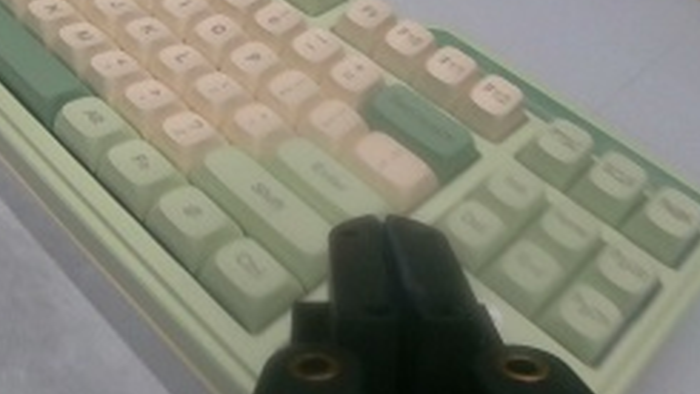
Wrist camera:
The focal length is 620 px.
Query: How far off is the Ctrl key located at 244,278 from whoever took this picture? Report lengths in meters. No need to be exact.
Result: The Ctrl key located at 244,278 sits about 0.15 m away.
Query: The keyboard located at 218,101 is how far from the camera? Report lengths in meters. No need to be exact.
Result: 0.19 m, roughly.
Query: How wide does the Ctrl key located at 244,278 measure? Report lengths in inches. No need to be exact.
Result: I'd put it at 1 in.
